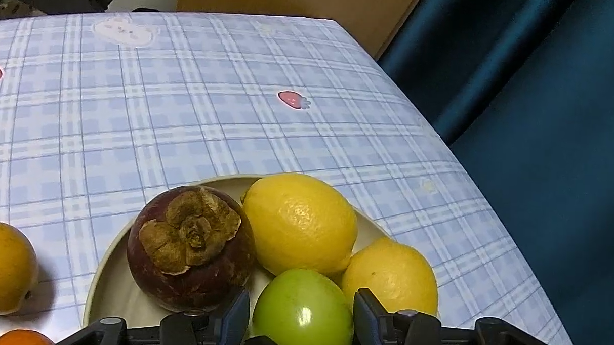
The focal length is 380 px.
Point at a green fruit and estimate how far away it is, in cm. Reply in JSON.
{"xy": [301, 317], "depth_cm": 15.3}
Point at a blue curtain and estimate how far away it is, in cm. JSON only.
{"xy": [584, 117], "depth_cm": 31.3}
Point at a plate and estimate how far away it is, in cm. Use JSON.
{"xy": [103, 279], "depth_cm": 15.3}
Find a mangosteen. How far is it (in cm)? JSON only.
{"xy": [189, 249], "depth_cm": 14.7}
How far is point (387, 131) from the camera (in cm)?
37.2
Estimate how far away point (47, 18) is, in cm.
27.0
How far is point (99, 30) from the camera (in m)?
0.29
